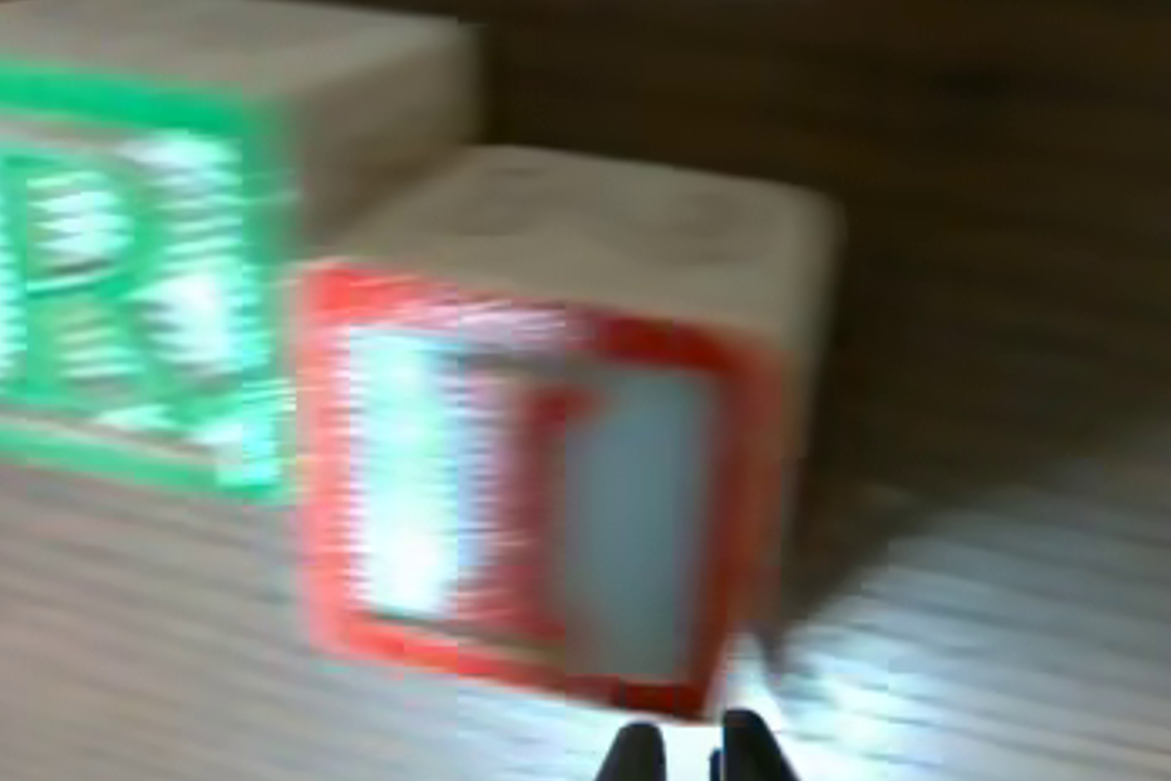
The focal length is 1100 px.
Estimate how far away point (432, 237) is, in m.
0.069
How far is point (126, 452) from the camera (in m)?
0.073
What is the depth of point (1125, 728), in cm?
10.2
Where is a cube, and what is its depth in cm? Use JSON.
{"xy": [556, 331], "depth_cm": 6.2}
